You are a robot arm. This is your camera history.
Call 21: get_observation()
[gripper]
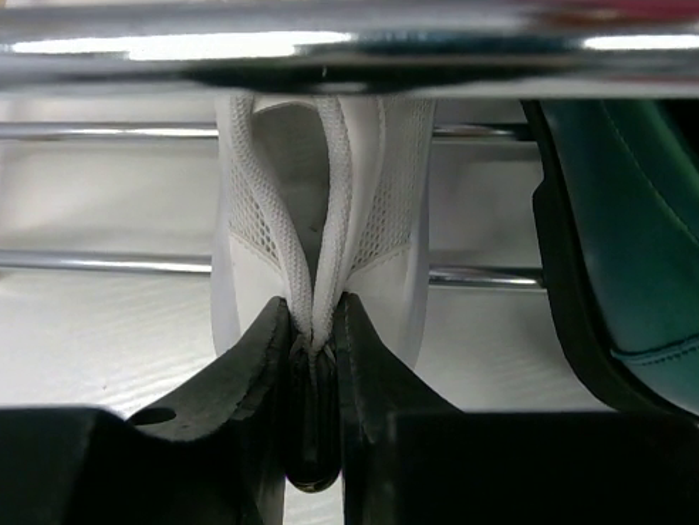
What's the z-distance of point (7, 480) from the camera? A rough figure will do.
3 centimeters
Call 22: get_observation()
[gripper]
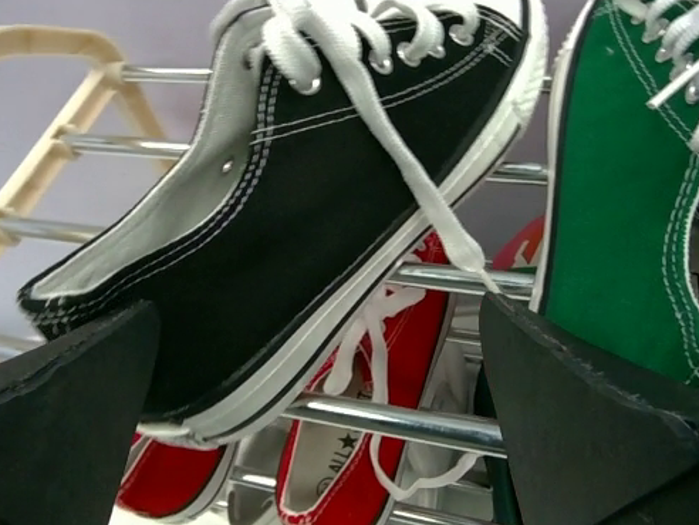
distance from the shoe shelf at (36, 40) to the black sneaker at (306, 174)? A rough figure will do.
19 centimeters
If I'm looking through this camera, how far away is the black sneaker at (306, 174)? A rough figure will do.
15 centimeters
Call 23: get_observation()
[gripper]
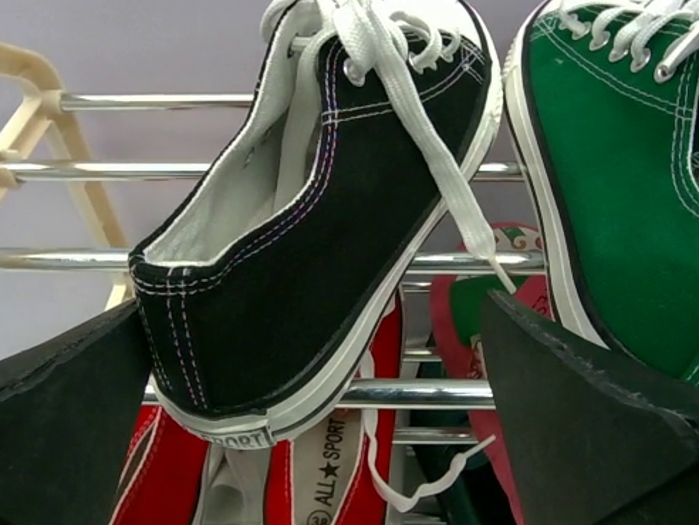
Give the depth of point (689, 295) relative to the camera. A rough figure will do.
15 centimeters
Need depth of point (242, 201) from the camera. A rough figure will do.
16 centimeters
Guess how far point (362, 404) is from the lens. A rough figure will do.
18 centimeters
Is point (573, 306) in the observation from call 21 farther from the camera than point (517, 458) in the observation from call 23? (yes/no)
yes
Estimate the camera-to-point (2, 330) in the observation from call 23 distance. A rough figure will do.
46 centimeters
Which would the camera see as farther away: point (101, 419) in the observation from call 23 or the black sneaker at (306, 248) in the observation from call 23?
the black sneaker at (306, 248) in the observation from call 23
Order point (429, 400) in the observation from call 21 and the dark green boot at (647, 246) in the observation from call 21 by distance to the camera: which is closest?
point (429, 400) in the observation from call 21
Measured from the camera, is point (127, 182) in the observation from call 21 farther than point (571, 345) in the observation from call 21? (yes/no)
yes
